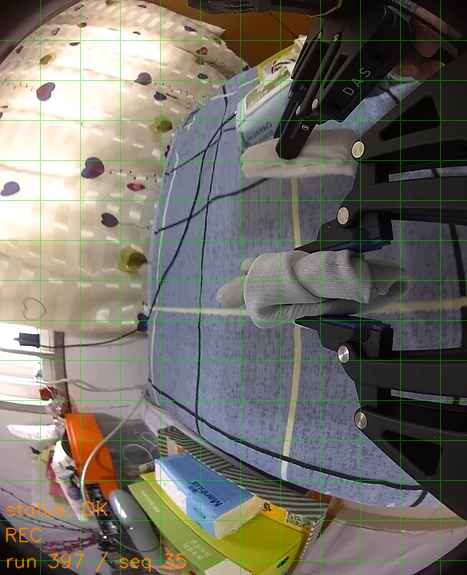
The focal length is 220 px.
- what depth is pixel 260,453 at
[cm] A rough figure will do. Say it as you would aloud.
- Twenty centimetres
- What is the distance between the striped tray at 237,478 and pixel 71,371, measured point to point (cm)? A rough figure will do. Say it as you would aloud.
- Forty-four centimetres
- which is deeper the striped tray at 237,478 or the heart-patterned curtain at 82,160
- The heart-patterned curtain
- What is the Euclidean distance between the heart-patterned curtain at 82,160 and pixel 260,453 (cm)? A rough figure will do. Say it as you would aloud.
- Sixty-nine centimetres
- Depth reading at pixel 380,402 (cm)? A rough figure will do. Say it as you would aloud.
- Six centimetres
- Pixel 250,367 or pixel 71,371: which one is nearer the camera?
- Pixel 250,367
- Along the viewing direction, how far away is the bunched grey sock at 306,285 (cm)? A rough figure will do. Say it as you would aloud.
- Nine centimetres
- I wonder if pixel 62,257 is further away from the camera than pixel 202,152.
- No
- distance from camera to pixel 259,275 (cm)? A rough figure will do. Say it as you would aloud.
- Ten centimetres
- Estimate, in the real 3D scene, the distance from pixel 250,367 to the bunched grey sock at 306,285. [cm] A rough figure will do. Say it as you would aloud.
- Eighteen centimetres
